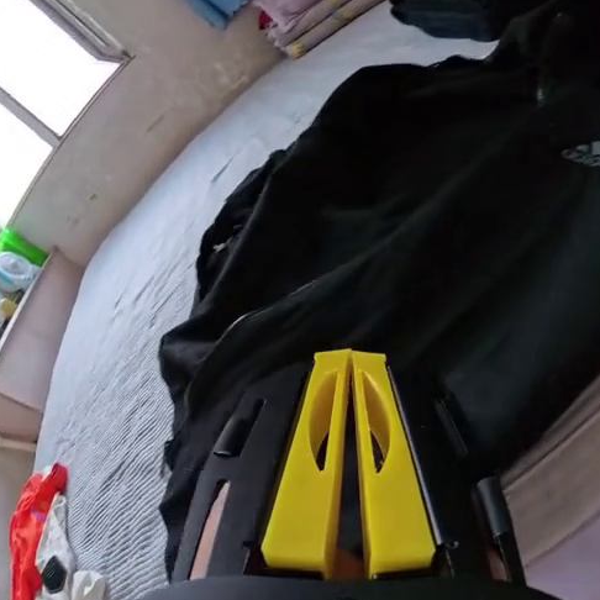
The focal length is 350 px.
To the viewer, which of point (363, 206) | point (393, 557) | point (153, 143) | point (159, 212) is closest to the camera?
point (393, 557)

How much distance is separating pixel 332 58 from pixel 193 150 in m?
0.854

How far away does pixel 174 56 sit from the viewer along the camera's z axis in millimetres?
1628

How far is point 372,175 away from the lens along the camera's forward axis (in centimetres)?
40.0

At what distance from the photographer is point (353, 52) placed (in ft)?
2.934

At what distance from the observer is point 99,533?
1.360 ft

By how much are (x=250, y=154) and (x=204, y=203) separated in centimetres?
16.8

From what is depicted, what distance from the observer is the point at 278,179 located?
0.407 metres

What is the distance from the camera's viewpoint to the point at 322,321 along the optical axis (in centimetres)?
26.0

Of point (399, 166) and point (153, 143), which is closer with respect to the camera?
point (399, 166)

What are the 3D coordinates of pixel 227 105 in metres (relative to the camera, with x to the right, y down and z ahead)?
(-0.441, -1.112, 1.845)

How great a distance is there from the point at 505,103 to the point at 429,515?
16.65 inches

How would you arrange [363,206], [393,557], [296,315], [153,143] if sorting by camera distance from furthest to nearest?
[153,143], [363,206], [296,315], [393,557]

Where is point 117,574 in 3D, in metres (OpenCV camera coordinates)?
(-0.254, 0.336, 0.328)

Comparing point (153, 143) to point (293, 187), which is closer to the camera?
point (293, 187)

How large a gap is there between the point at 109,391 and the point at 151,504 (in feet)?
1.249

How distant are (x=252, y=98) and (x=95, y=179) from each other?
1.114 meters

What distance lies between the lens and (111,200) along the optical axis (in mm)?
1979

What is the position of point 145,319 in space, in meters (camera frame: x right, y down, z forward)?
(-0.331, 0.034, 0.711)

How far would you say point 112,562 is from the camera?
35.0 centimetres

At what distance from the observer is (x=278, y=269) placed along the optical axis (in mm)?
383

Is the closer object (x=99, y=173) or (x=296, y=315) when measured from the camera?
(x=296, y=315)

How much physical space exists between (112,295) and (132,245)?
287 mm
